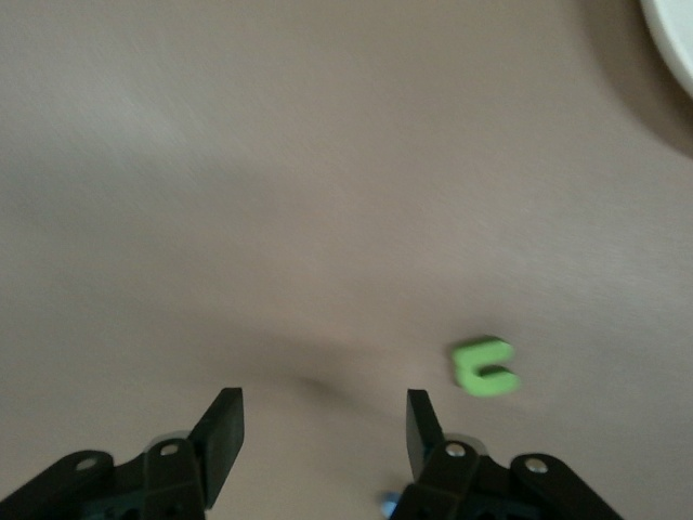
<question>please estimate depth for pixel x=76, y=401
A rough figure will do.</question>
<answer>It's roughly 8in from the lens.</answer>
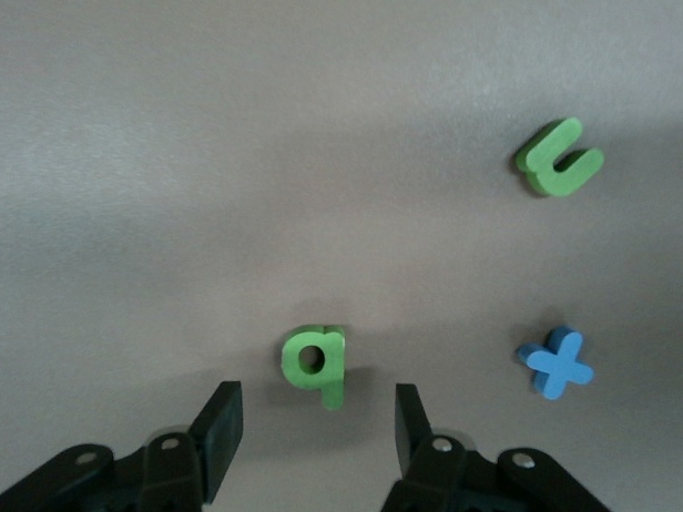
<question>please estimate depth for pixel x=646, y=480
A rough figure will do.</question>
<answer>It's roughly 8in from the lens.</answer>
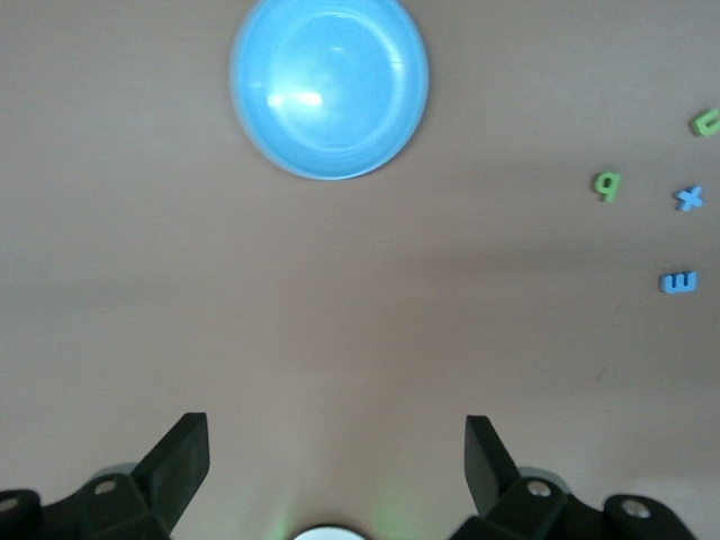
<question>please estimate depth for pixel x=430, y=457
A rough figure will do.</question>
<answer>It's roughly 24in from the lens.</answer>
